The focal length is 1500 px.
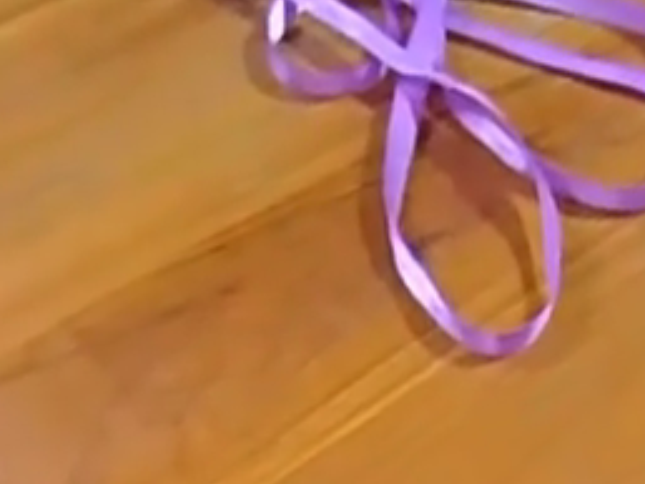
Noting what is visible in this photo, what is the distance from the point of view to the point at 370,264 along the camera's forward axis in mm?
427

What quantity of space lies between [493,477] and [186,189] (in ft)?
0.456

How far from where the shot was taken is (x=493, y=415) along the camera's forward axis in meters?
0.386

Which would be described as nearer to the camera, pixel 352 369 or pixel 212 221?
pixel 352 369

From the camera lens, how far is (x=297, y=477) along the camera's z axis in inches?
14.94

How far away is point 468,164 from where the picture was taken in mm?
449

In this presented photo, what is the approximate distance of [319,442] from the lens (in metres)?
0.386

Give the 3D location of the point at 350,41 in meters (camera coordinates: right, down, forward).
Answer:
(0.009, -0.065, 0.483)

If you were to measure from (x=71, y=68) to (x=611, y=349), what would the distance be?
0.205 meters

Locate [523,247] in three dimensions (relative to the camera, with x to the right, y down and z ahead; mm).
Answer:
(57, 1, 424)

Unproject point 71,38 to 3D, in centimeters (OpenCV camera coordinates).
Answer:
(-8.2, -6.7, 50.6)

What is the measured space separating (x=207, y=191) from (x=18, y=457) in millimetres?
104

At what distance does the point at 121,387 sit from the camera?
402mm

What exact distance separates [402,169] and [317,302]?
0.050 metres

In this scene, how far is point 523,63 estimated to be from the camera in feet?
1.554

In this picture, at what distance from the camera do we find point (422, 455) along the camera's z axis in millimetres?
380

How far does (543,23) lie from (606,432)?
0.162 metres

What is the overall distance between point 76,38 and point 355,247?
0.135 metres

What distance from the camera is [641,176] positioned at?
439 mm
